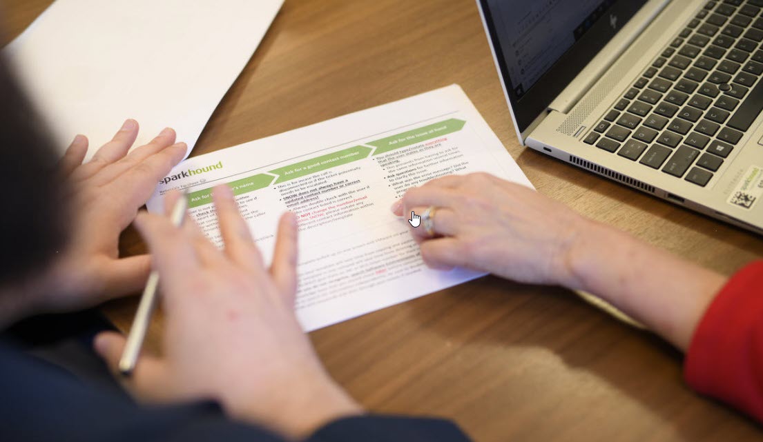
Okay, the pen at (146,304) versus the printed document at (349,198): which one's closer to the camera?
pen
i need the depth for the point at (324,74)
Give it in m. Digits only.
0.820
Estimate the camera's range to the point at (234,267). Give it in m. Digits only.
0.582
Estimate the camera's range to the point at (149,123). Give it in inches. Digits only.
30.2
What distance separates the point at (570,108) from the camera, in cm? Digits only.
71.6
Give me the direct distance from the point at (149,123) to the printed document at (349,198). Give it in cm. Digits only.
19.4
